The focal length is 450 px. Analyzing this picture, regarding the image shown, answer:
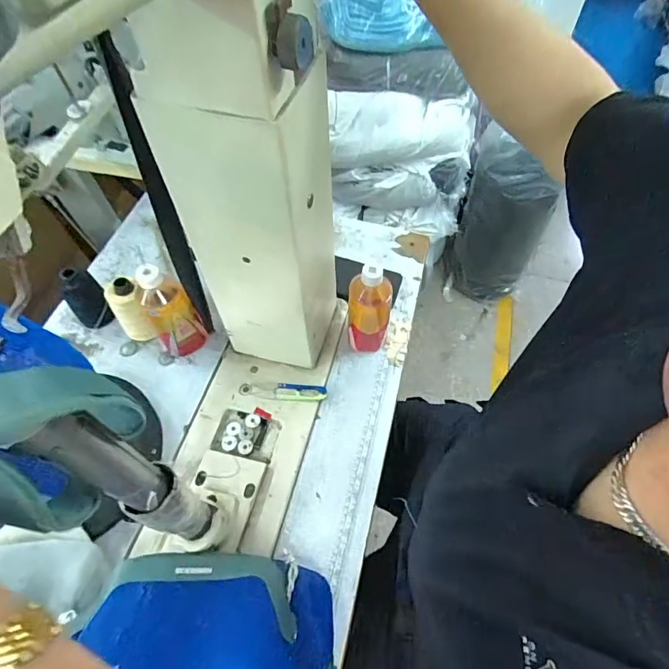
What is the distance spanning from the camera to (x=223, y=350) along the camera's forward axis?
771mm

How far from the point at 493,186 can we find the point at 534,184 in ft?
0.365

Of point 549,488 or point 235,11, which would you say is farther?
point 549,488

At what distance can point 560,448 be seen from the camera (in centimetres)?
39.6

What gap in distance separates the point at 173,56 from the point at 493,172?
110.7 cm

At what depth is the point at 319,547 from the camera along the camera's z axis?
2.025 ft

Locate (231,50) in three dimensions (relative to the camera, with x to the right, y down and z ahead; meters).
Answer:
(-0.077, -0.216, 0.332)

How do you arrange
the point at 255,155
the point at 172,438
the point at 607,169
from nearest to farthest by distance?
the point at 607,169, the point at 255,155, the point at 172,438

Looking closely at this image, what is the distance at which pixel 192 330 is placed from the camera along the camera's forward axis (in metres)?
0.721

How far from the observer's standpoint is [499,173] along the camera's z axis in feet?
3.956

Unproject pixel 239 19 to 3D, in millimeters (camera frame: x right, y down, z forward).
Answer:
(-67, -224, 310)

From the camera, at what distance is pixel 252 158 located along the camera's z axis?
41.9 cm

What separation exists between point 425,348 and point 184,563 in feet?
4.022

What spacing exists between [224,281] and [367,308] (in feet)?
0.680

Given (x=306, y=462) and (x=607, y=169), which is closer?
(x=607, y=169)

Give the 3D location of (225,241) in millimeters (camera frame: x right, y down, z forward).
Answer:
(-127, -110, 530)

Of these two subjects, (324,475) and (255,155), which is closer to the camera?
(255,155)

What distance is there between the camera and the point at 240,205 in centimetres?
48.0

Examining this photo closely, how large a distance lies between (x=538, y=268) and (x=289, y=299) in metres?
1.651

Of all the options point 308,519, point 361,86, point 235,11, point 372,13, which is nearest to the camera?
point 235,11

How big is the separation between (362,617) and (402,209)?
113.7 cm

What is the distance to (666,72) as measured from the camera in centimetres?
184.6

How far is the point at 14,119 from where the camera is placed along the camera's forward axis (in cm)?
79.3
